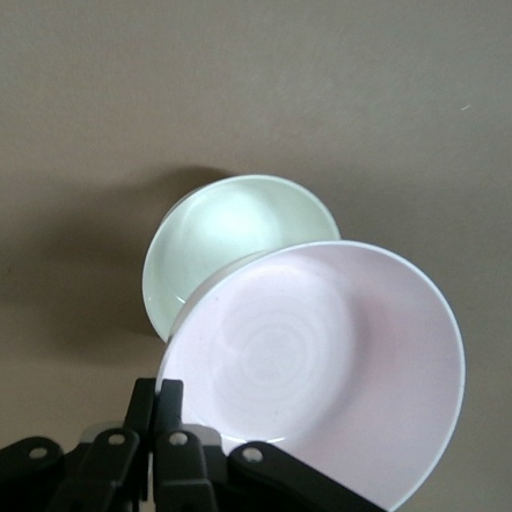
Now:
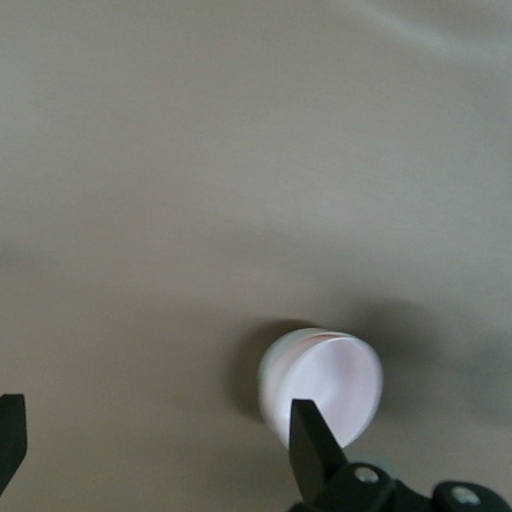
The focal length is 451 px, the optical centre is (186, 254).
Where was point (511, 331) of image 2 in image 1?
out of view
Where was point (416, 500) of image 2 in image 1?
on the gripper
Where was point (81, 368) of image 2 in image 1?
out of view
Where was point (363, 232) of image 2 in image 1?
[309, 6]
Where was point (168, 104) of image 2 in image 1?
out of view
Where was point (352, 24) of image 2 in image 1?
out of view
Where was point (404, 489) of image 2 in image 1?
on the gripper
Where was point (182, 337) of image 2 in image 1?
out of view
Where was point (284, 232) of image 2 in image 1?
[163, 2]
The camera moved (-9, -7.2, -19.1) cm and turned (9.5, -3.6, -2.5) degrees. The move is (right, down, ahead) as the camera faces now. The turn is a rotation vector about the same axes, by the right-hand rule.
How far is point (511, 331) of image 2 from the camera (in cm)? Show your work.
Match in image 1: out of view, so can't triangulate
Depth ≈ 50.6 cm
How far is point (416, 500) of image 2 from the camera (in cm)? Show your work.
Match in image 1: it moves with the camera, so can't triangulate
Depth ≈ 10.4 cm
